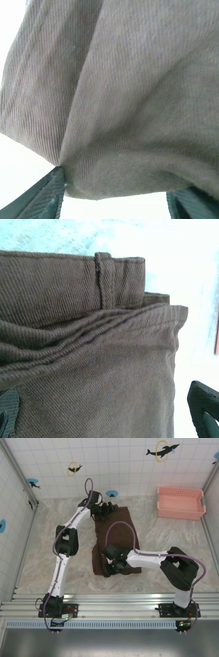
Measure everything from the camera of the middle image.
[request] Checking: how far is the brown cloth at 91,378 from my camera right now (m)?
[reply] 0.12
